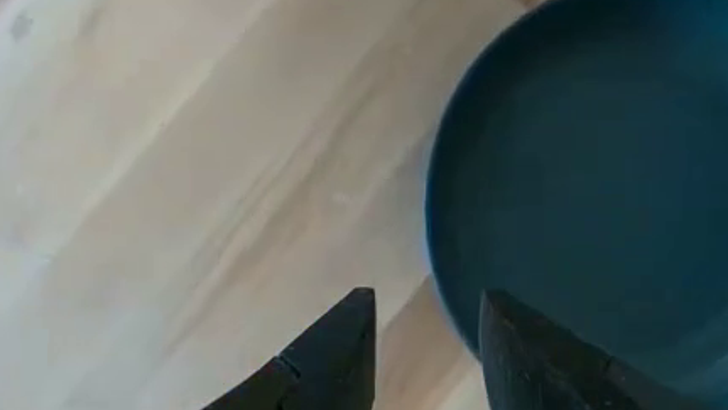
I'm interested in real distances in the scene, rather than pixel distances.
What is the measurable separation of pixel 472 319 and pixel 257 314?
97mm

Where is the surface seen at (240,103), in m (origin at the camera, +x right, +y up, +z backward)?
(-0.055, 0.046, -0.251)

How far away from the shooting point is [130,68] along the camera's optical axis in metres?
0.249

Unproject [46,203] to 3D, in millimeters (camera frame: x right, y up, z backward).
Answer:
(-141, 1, -248)

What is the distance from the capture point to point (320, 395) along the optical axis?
0.063m

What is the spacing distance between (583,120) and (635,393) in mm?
206

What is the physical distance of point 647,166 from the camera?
0.250 m

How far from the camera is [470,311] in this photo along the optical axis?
230 mm

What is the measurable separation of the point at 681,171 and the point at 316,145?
17.1cm

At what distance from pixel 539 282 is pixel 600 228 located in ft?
0.127

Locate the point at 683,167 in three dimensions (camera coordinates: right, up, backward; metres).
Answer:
(0.150, 0.017, -0.250)

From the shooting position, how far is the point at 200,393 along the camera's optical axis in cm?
24.9

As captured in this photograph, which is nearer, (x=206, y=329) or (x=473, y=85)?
(x=473, y=85)

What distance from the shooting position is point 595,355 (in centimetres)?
7.4

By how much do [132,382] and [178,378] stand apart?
20mm

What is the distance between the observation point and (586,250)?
247 millimetres

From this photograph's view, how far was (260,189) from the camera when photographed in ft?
0.822

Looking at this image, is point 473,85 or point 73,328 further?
point 73,328

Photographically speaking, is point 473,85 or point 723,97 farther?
point 723,97

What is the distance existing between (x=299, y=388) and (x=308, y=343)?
13 mm

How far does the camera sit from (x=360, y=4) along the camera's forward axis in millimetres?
252
